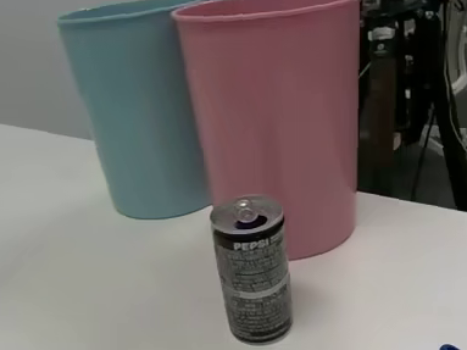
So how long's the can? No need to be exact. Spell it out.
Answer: One hundred twelve millimetres.
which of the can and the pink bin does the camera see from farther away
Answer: The pink bin.
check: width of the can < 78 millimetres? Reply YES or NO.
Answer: YES.
